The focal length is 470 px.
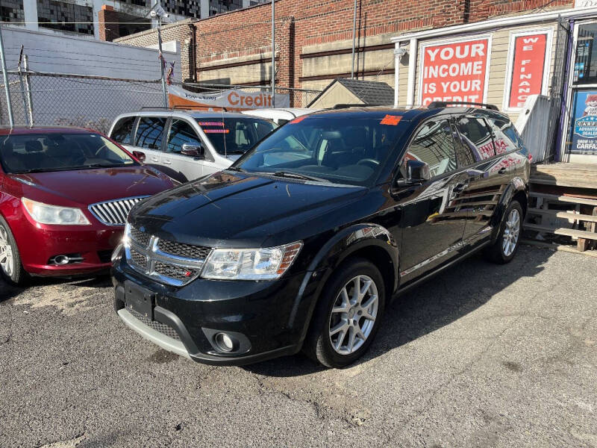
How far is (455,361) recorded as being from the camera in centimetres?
330

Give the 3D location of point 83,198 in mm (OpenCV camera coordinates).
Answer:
(-2045, -245, 4434)

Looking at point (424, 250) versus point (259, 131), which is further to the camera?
point (259, 131)

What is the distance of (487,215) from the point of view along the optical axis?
15.7ft

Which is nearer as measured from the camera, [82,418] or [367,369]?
[82,418]

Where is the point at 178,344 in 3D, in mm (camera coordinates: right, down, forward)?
(-726, 730, 2818)

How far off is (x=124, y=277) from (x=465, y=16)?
13.4 m

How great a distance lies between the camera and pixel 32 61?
18109 millimetres

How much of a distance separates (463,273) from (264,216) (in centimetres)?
309

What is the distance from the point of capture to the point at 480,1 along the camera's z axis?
13.1 meters

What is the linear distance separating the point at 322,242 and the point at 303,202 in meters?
0.35

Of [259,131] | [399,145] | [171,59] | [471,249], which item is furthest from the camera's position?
[171,59]

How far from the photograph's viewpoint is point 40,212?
427 centimetres

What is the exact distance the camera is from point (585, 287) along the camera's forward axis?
15.6 ft

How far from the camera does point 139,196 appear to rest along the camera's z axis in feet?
15.4

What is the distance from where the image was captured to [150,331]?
2.98 metres

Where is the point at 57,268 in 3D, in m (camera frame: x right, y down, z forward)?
(-2.19, 0.40, 4.23)

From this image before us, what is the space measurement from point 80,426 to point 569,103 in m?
9.23

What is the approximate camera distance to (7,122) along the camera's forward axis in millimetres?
14328

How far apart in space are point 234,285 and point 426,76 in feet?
29.8

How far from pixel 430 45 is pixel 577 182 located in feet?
17.2

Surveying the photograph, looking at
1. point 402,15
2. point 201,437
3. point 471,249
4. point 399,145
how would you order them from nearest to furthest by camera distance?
point 201,437 < point 399,145 < point 471,249 < point 402,15
